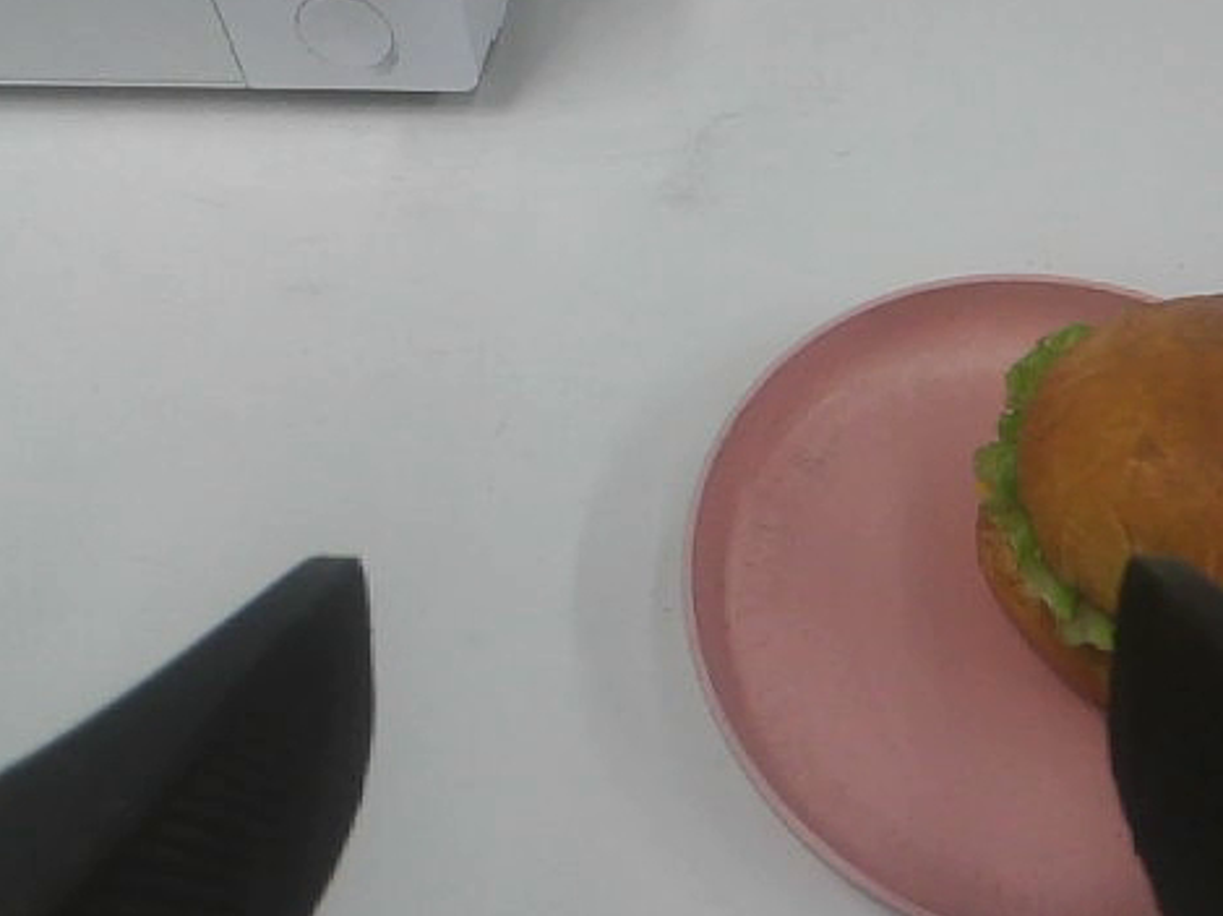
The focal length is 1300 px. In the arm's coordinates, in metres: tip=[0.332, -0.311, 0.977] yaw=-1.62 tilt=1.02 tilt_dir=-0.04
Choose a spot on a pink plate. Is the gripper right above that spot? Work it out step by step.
Pink plate: pixel (827, 648)
Where the gripper would land: below the image
Gap right in the image ~ 0.025 m
Gap up in the image ~ 0.099 m
Image right, in the arm's axes = (cos(yaw), sin(yaw)) = (cos(-1.62), sin(-1.62)) = (-0.049, -0.999)
Image up, in the arm's axes = (-sin(yaw), cos(yaw)) = (0.999, -0.049)
Move = gap right * image right + gap up * image up = 0.025 * (-0.049, -0.999) + 0.099 * (0.999, -0.049) = (0.098, -0.030) m
Goal = tip + move = (0.332, -0.311) + (0.098, -0.030) = (0.430, -0.341) m
Length of the move = sqrt(0.098**2 + (-0.030)**2) = 0.102 m
Lined up (within 0.02 m)? 0.102 >= 0.02, so no
